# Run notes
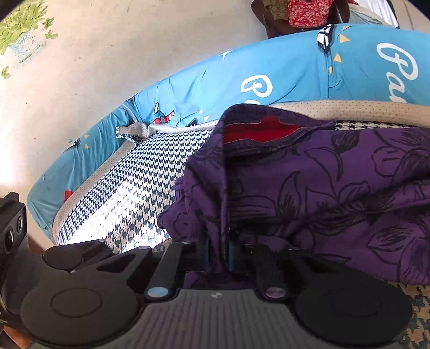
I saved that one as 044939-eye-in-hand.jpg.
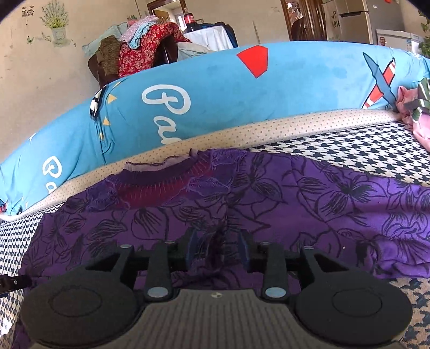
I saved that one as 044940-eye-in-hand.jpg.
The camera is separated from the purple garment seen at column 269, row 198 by 22.1cm.
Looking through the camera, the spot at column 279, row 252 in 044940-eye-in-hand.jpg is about 8.5cm away.
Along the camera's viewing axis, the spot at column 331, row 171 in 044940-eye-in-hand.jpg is 22.6cm out.
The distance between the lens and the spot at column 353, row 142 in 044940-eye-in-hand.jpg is 27.7cm.
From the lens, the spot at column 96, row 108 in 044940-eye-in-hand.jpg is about 32.3cm away.
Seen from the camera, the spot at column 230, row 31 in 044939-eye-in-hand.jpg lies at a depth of 104.0cm.
